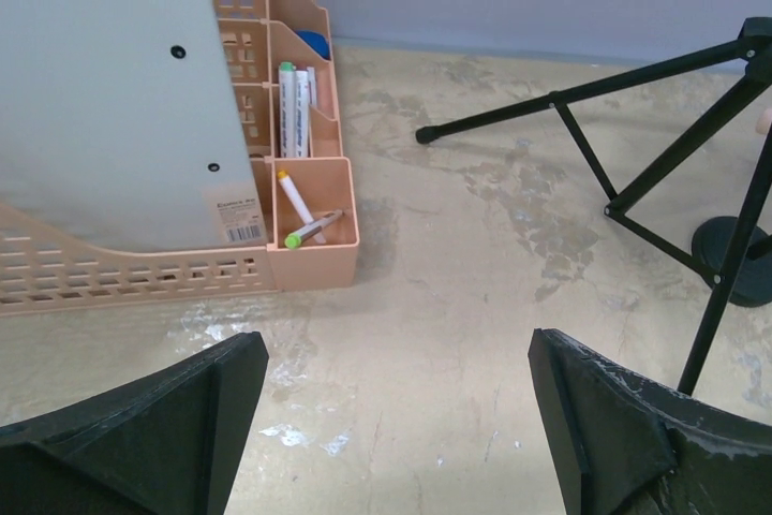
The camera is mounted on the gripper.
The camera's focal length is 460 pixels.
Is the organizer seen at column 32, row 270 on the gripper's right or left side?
left
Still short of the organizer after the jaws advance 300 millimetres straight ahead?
No
